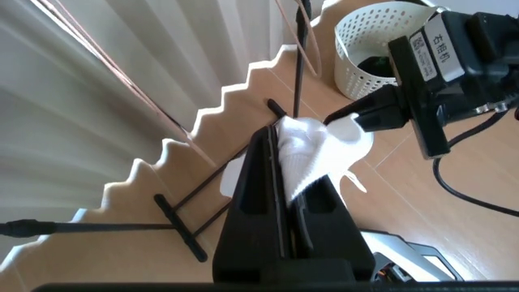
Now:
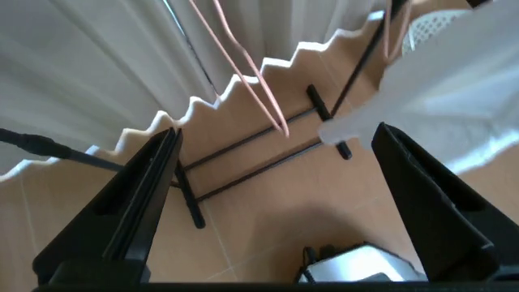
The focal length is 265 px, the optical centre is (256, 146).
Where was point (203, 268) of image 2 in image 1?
out of view
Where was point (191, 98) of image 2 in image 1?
[163, 141]
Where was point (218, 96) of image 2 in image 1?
[188, 133]
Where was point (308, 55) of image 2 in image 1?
[261, 73]
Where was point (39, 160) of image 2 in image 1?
[29, 242]
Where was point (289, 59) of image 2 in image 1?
[244, 81]
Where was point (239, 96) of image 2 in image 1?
[208, 127]
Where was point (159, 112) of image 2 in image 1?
[135, 160]
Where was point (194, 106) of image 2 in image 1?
[167, 148]
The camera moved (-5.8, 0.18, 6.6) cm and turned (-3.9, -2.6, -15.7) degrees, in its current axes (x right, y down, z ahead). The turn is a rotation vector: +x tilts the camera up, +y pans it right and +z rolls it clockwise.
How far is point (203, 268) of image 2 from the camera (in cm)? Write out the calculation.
Match in image 1: out of view, so can't triangulate
Estimated depth ≈ 115.8 cm
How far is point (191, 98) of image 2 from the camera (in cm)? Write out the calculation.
Match in image 1: (163, 141)
Lens distortion: small
Without the rotation = (163, 141) rotated by (3.9, 2.6, 15.7) degrees = (183, 100)
Shift in x = 183 - 191 = -8 px, too small to triangulate
Estimated depth ≈ 129.1 cm
